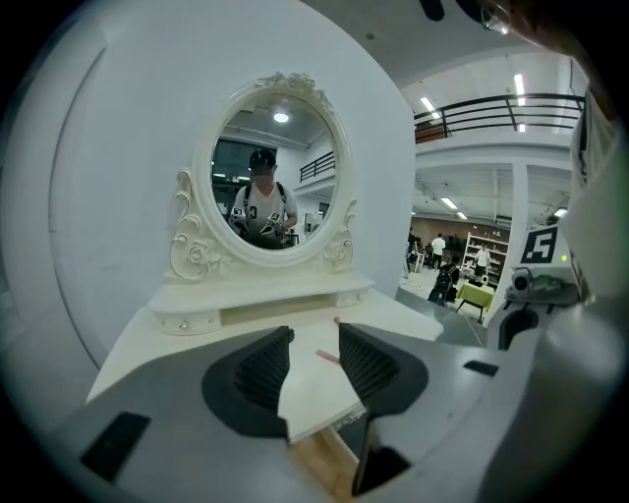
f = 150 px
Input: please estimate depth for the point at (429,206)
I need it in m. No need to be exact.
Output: Approximately 3.98 metres.
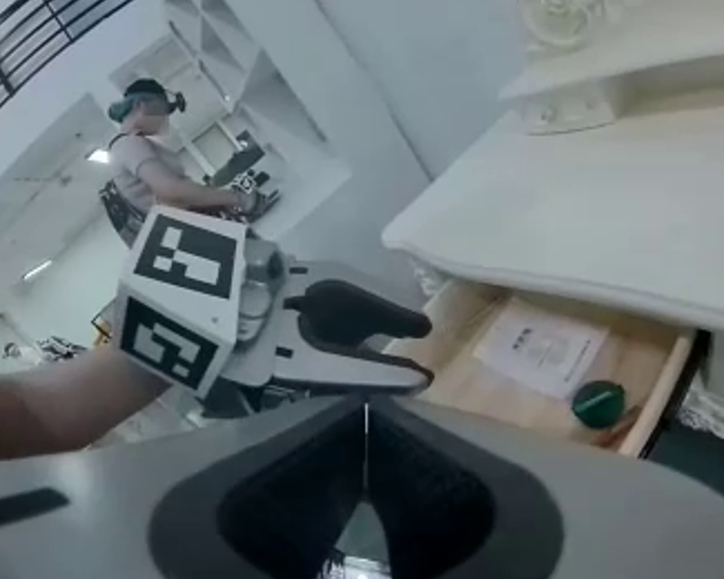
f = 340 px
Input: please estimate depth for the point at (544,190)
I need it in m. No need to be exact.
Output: Approximately 0.40 metres.
